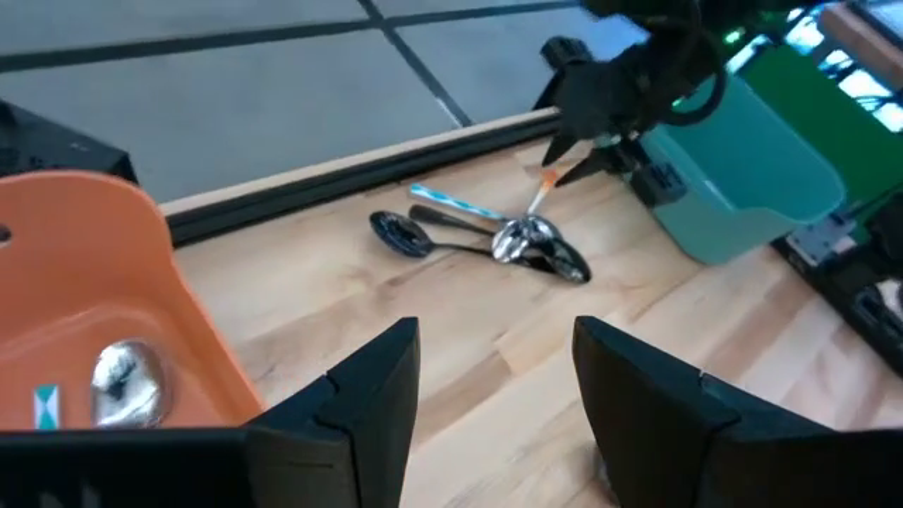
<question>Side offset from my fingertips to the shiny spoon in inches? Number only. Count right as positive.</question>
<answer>-8.9</answer>
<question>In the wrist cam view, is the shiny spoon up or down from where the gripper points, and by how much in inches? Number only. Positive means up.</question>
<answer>-4.8</answer>
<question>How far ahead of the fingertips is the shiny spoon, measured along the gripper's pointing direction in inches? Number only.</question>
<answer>6.0</answer>
